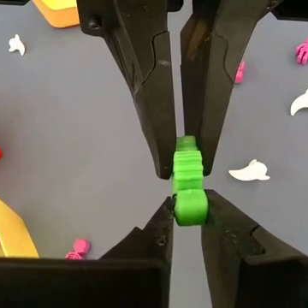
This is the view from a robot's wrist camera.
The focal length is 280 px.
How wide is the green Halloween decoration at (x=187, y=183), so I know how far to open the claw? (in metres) 0.011 m
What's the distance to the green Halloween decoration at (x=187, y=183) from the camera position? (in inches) 3.9 in
